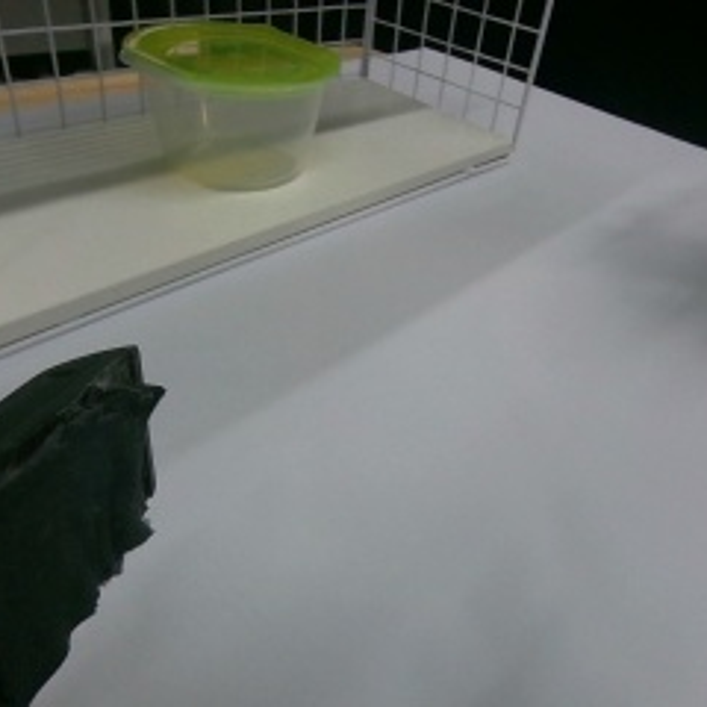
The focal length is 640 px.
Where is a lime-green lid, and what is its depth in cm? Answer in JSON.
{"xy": [222, 54], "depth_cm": 35.1}
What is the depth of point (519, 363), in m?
0.287
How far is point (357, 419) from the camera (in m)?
0.245
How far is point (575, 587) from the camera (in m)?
0.202
